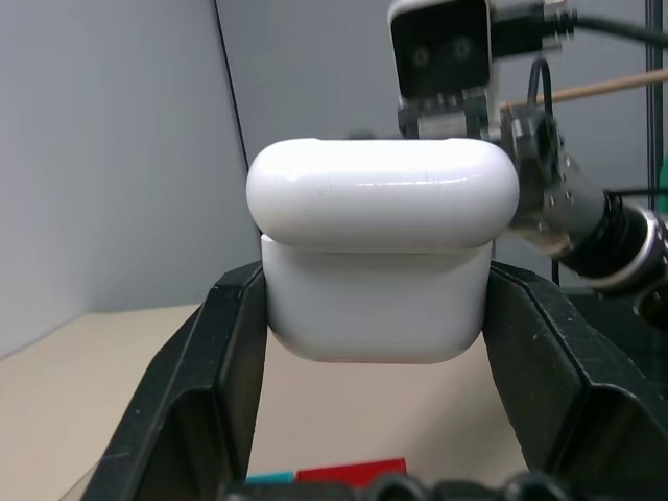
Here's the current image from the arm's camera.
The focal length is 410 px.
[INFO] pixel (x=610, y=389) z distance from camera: 5.7 cm.
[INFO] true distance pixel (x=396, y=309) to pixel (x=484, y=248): 2.2 cm.
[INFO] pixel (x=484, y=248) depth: 8.3 cm.
